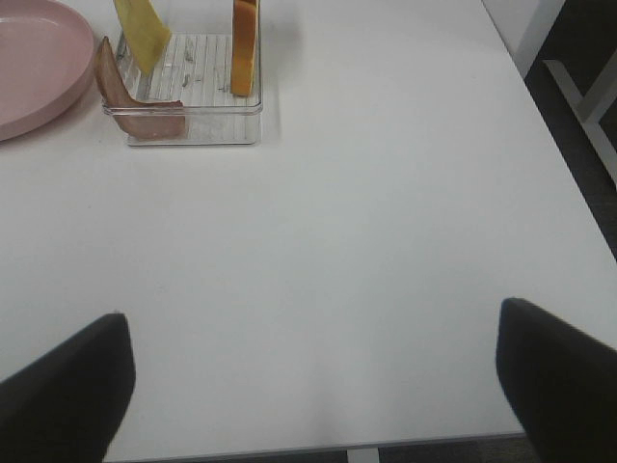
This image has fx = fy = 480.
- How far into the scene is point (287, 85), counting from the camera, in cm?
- Roughly 50.1 cm from the viewpoint.
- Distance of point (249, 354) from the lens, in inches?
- Looks like 13.2 in.
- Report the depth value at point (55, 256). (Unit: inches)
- About 14.7 in.
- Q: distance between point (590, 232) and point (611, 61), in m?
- It's about 1.358 m.
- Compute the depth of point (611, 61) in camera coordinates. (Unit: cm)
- It's about 148.0 cm away.
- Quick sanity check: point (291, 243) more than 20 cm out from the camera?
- Yes
